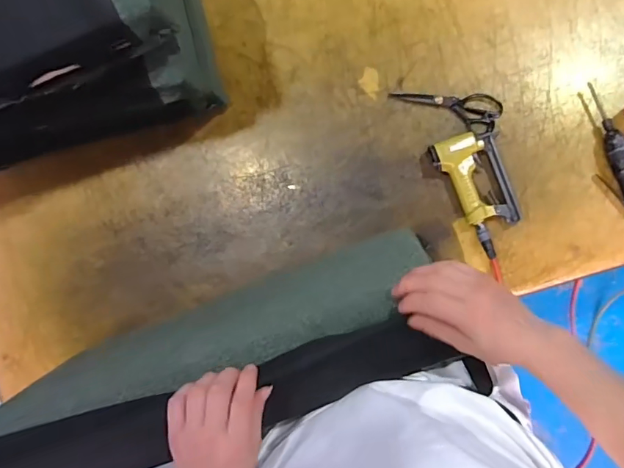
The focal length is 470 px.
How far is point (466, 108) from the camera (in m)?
0.915
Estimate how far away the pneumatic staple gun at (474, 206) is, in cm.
90.3
